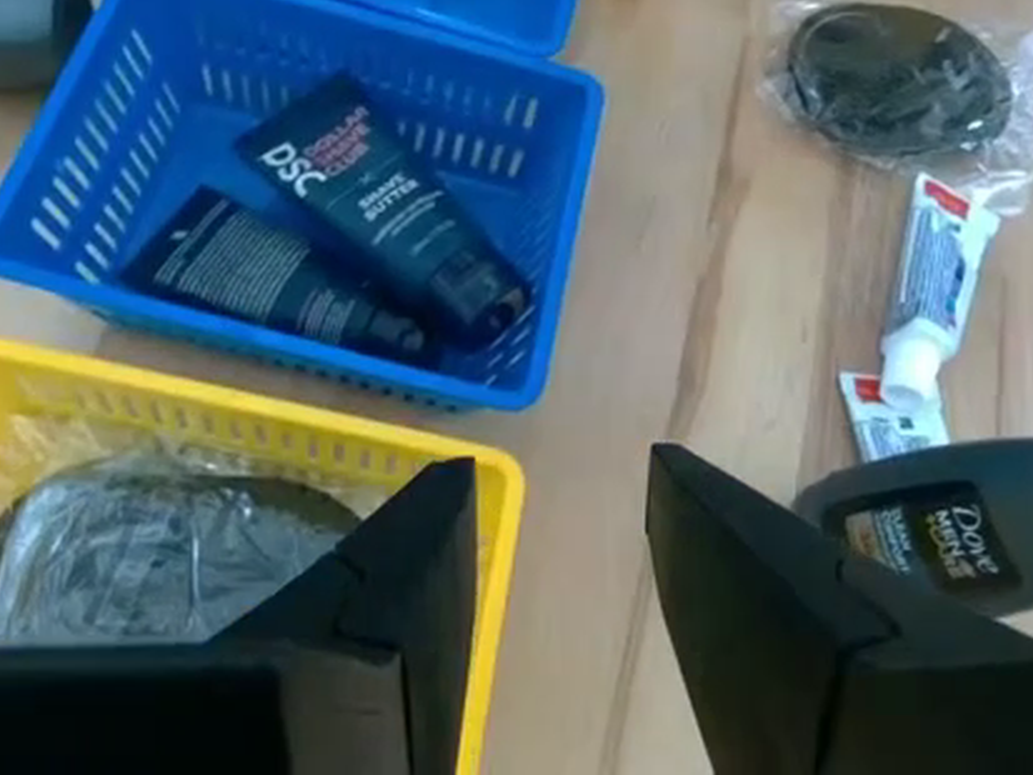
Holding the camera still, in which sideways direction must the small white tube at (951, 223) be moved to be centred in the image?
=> Left.
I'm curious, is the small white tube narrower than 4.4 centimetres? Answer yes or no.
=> Yes.
